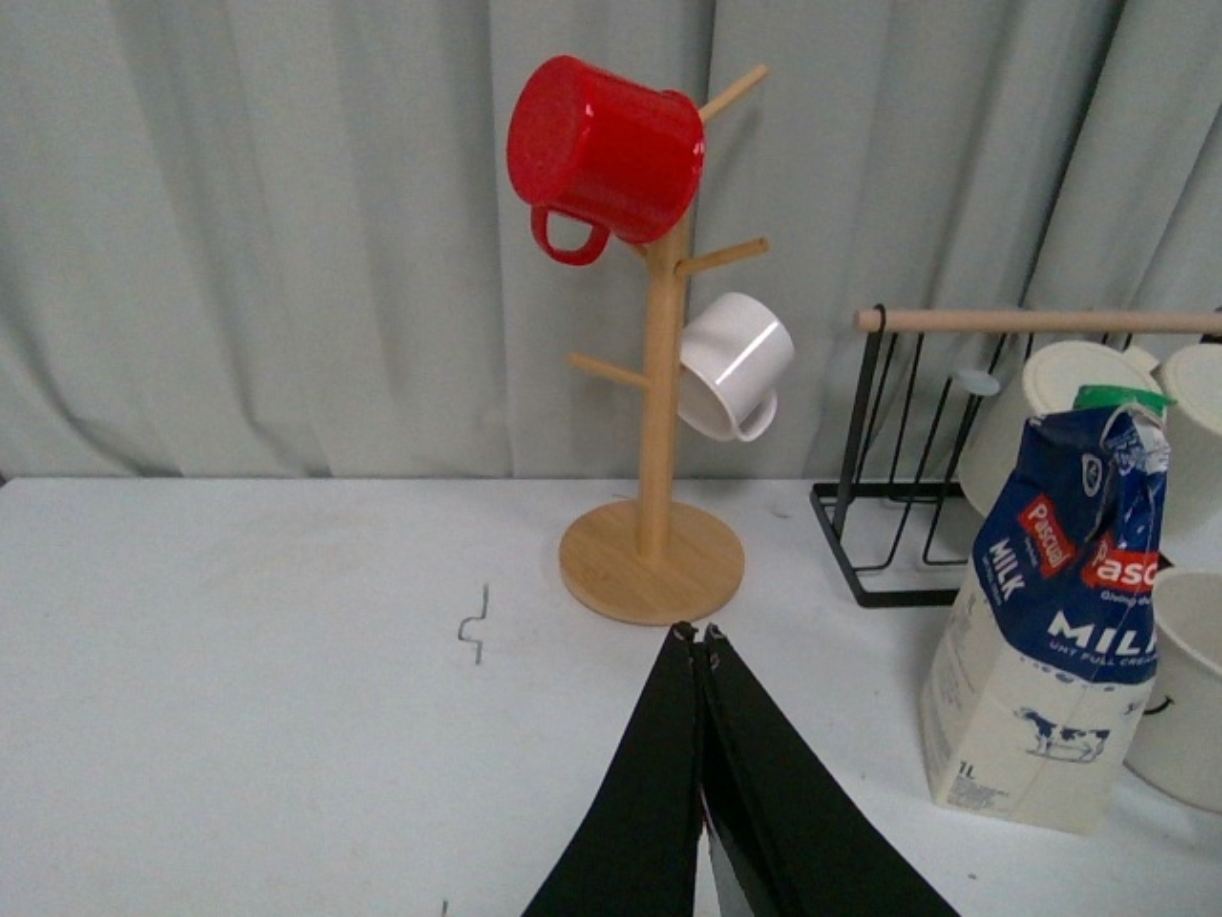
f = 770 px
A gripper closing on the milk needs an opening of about 0.087 metres.
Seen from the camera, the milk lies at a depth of 0.294 metres.
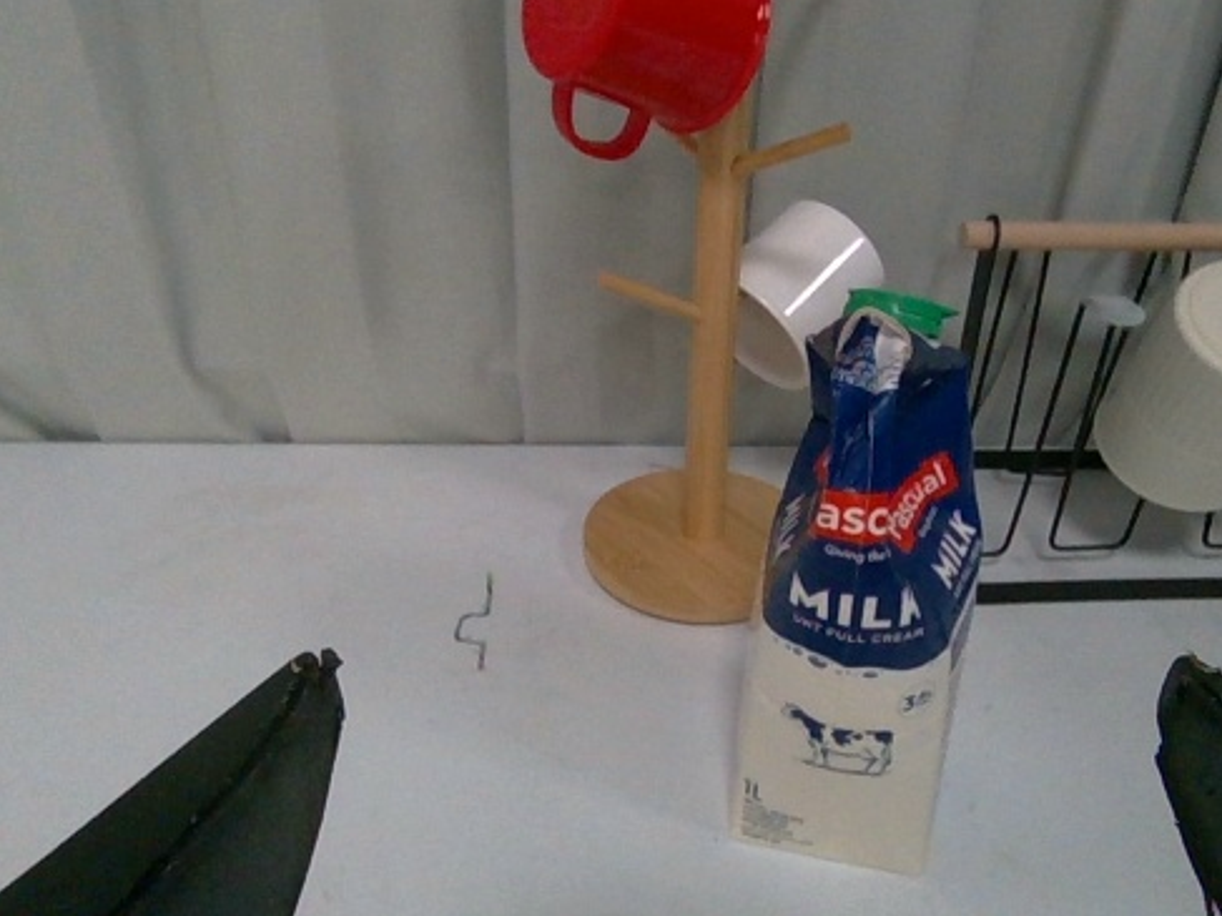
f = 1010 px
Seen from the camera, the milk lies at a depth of 0.299 metres.
